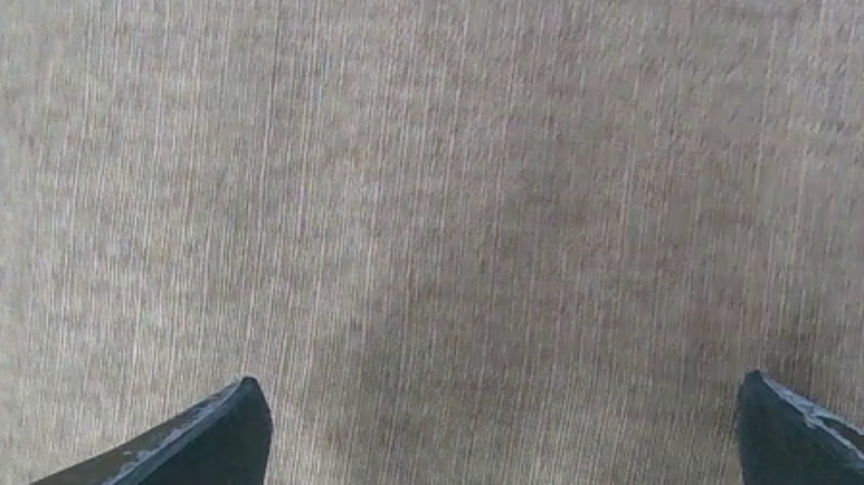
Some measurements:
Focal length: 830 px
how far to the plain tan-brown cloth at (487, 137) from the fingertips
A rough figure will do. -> around 2 inches
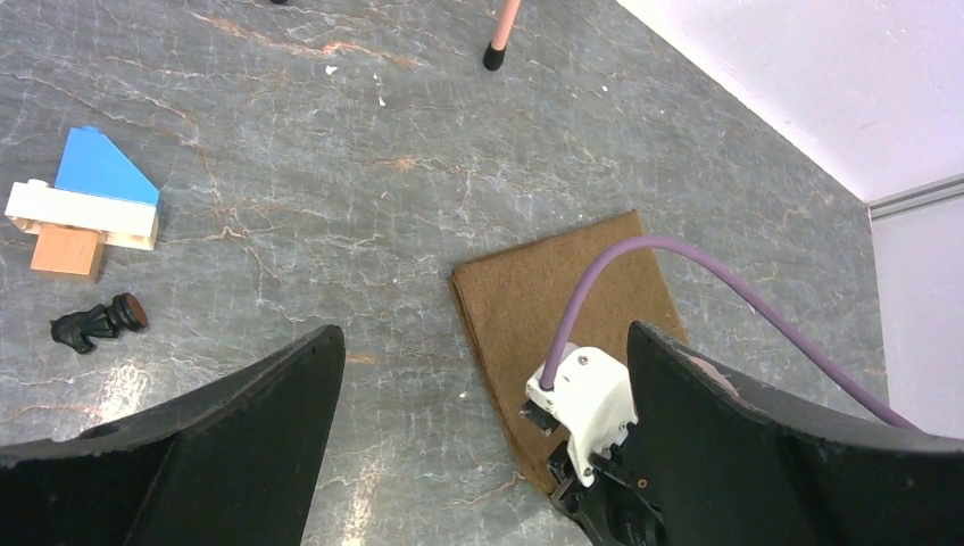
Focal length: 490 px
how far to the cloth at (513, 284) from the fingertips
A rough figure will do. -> around 12 inches
